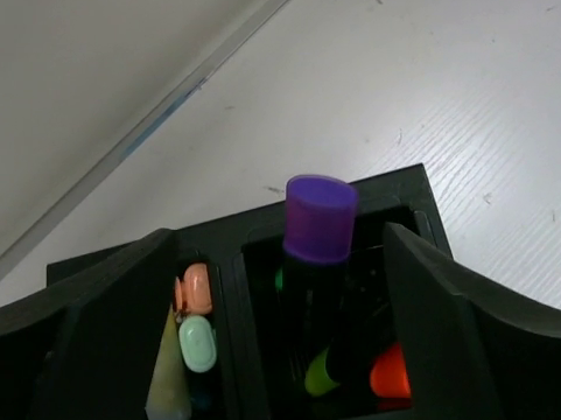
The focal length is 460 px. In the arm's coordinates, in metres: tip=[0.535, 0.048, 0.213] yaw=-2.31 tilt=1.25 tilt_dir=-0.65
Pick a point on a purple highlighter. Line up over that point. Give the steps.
Purple highlighter: at (321, 202)
Spot straight below the gripper: (299, 251)
Error right in the picture ≈ 0.013 m
Error up in the picture ≈ 0.012 m
Picture right, in the arm's axes = (cos(yaw), sin(yaw)) = (cos(-2.31), sin(-2.31)) = (-0.674, -0.739)
Picture up, in the arm's axes = (-sin(yaw), cos(yaw)) = (0.739, -0.674)
Move = error right × picture right + error up × picture up = 0.013 × (-0.674, -0.739) + 0.012 × (0.739, -0.674) = (0.000, -0.018) m
Goal = tip + move = (0.535, 0.048) + (0.000, -0.018) = (0.535, 0.030) m
Length of the move = √(0.000² + (-0.018)²) = 0.018 m
Lined up before the move (within 0.02 m)? 0.018 < 0.02, so yes
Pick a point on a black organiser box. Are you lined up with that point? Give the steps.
Black organiser box: at (261, 412)
Spot straight below the gripper: (299, 251)
Error right in the picture ≈ -0.022 m
Error up in the picture ≈ -0.057 m
Picture right, in the arm's axes = (cos(yaw), sin(yaw)) = (cos(-2.31), sin(-2.31)) = (-0.674, -0.739)
Picture up, in the arm's axes = (-sin(yaw), cos(yaw)) = (0.739, -0.674)
Move = error right × picture right + error up × picture up = -0.022 × (-0.674, -0.739) + (-0.057) × (0.739, -0.674) = (-0.027, 0.055) m
Goal = tip + move = (0.535, 0.048) + (-0.027, 0.055) = (0.508, 0.103) m
Length of the move = √((-0.027)² + 0.055²) = 0.061 m
Lined up (within 0.02 m)? 0.061 ≥ 0.02, so no
